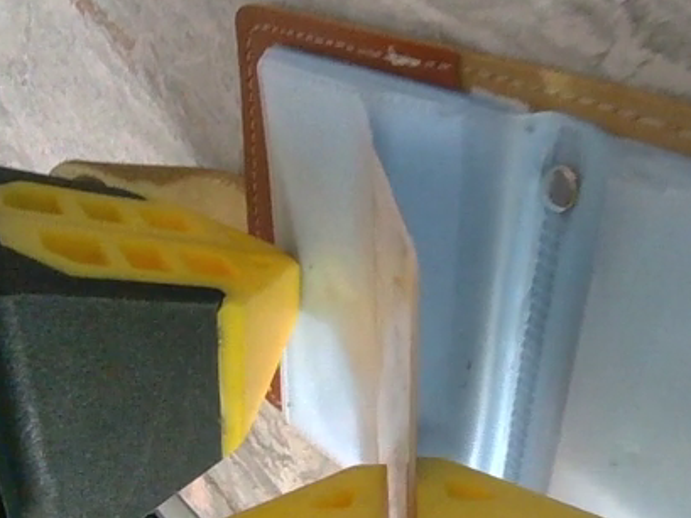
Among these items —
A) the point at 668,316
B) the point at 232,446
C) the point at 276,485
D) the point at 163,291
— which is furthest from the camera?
the point at 276,485

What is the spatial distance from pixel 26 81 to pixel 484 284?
219 millimetres

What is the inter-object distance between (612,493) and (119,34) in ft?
0.554

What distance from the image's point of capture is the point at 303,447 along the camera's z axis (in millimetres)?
188

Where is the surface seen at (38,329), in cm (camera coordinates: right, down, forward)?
(-4.3, 1.0, 9.6)

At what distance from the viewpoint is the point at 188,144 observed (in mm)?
179

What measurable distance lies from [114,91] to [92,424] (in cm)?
12.5

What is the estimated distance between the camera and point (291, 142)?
0.442 feet

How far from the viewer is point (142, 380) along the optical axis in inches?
4.32

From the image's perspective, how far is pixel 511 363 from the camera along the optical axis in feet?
0.358

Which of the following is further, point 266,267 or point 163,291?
point 266,267

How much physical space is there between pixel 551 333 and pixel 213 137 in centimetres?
10.3

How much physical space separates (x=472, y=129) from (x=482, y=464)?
2.46 inches

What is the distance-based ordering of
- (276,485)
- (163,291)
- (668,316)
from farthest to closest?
(276,485) → (163,291) → (668,316)

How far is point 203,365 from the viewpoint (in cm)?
11.6

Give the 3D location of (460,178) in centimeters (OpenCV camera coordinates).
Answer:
(1.9, -1.3, 10.5)

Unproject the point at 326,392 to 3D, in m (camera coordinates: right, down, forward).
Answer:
(-0.004, 0.031, 0.156)

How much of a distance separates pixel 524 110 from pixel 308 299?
7.1cm

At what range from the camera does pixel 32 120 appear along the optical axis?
266 millimetres

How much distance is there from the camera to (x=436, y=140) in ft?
0.350

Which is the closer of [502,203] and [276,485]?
[502,203]

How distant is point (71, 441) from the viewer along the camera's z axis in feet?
0.349

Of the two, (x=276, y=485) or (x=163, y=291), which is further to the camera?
(x=276, y=485)
